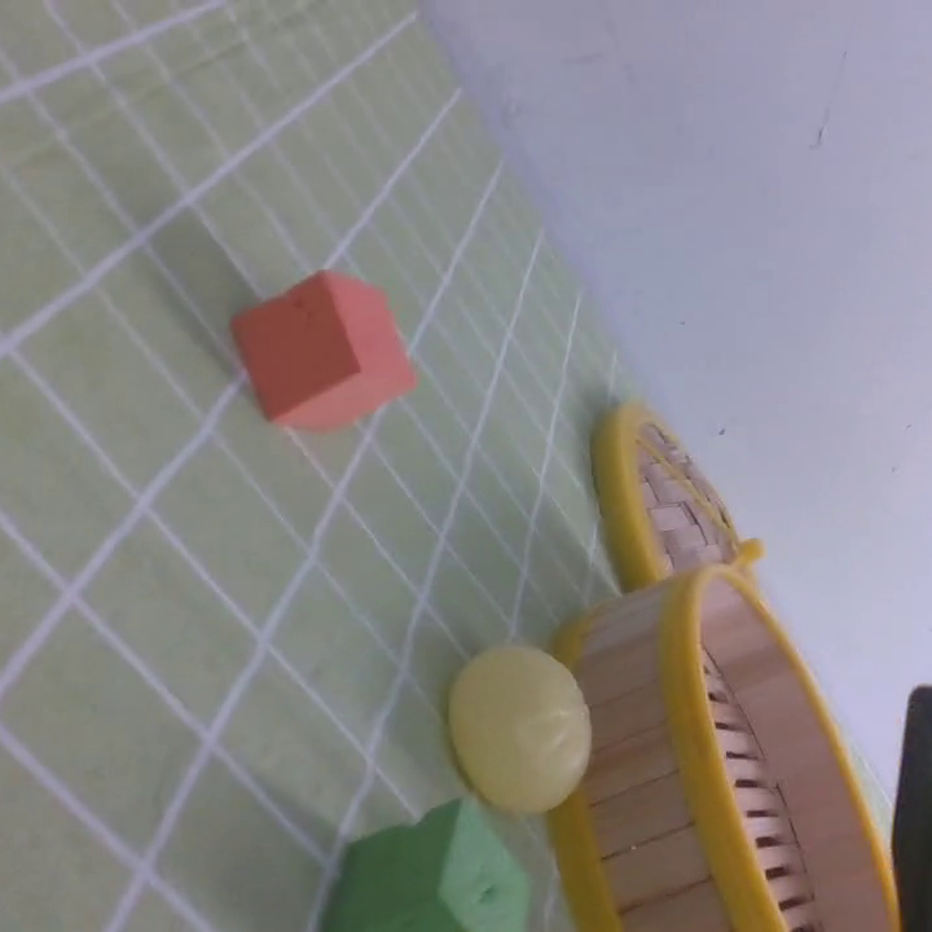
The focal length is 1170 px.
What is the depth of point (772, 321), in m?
0.783
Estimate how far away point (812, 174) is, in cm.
73.0
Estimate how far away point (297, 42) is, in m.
0.504
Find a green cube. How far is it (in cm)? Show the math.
Location: (430, 875)
Opposite edges: (342, 865), (518, 865)
Size in the image = 518 − 342 = 176 px
Real size ≈ 4.5 cm
Distance = focal length × real size / size in the image = 1170 × 4.5 / 176 = 29.9 cm
